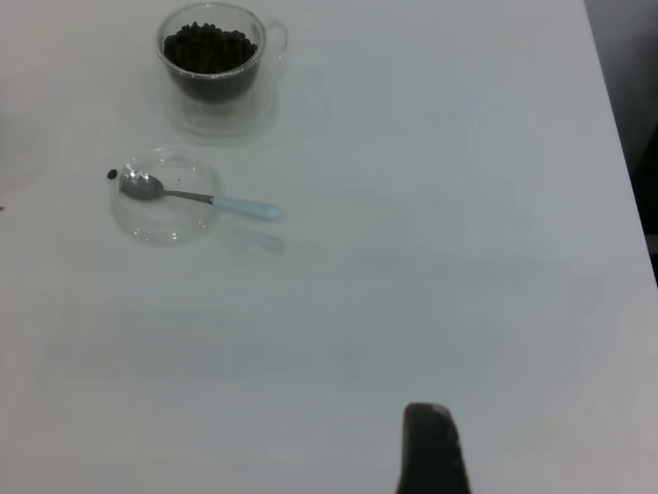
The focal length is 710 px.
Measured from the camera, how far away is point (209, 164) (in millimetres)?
590

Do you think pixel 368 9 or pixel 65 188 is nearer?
pixel 65 188

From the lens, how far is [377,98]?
0.64 m

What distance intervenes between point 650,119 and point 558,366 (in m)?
0.62

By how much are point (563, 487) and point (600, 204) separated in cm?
23.7

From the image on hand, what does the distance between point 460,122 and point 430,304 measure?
0.19m

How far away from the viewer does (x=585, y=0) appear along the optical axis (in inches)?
33.13

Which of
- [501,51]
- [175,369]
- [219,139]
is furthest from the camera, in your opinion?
[501,51]

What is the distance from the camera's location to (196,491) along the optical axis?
0.45 meters

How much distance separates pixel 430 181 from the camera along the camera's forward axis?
0.59 meters

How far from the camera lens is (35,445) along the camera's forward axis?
1.496 feet

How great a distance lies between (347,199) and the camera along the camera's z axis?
57.7 cm

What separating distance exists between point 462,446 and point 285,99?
13.22 inches

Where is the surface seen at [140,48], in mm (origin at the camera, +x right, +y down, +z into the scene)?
(-175, -185, 661)

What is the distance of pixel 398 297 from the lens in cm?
52.9

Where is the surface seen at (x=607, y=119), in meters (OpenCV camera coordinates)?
(0.244, -0.112, 0.636)

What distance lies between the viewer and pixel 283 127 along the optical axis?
617 millimetres

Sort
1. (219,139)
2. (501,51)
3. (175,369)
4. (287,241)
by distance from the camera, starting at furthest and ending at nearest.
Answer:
(501,51)
(219,139)
(287,241)
(175,369)

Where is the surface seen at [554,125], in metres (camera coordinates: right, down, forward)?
(0.197, -0.106, 0.630)

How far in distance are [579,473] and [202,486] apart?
24.3 centimetres

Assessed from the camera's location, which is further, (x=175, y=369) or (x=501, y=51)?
(x=501, y=51)

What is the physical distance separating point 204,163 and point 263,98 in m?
0.09

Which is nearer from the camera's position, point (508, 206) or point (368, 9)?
point (508, 206)
